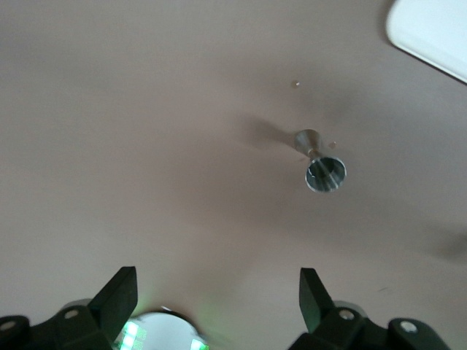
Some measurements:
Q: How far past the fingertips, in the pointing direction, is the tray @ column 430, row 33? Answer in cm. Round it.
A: 22
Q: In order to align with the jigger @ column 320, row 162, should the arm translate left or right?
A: right
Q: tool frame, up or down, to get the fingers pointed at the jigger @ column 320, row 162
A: up
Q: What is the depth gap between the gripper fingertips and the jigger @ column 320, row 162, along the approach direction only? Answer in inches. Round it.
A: 7
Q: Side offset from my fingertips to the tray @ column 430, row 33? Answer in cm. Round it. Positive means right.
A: +26
